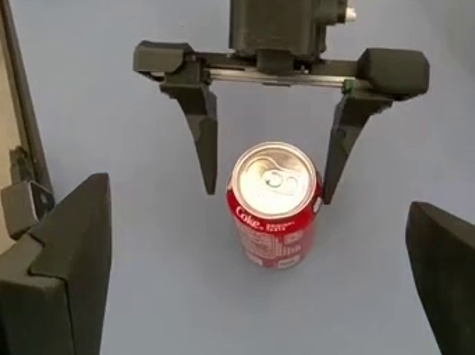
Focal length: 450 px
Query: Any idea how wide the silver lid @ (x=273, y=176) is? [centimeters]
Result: 5.3
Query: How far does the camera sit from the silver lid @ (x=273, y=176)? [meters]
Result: 0.288
